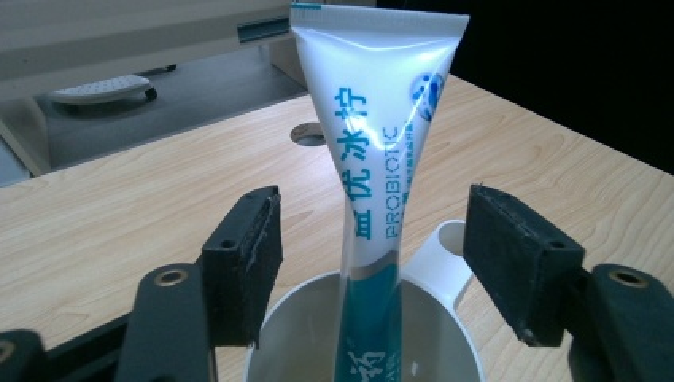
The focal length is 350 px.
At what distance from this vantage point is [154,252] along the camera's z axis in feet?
0.862

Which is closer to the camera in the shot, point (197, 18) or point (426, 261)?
point (426, 261)

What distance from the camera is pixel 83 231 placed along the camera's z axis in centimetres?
27.8

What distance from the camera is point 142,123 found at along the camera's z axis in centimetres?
152.5

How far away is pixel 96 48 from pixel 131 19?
14.1 centimetres

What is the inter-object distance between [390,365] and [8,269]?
0.307 meters

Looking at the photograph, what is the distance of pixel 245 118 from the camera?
0.410m

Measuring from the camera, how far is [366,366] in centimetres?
7.6

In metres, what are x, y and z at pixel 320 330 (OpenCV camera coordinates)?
(-0.007, 0.056, 0.139)

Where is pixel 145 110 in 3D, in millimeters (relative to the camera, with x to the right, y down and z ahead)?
(-900, -378, 1609)

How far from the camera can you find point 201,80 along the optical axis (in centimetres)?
183.4

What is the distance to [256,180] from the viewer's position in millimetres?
325

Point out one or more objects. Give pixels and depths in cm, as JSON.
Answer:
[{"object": "white cup", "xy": [441, 336], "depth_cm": 12.4}, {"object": "side handle", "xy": [441, 266], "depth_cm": 13.6}, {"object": "toothpaste tube", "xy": [379, 167], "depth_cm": 6.4}]

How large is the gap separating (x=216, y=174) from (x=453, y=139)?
9.89 inches

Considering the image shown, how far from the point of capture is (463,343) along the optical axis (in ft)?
0.379

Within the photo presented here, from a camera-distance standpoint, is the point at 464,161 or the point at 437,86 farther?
the point at 464,161

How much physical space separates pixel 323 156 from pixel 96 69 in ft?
3.705
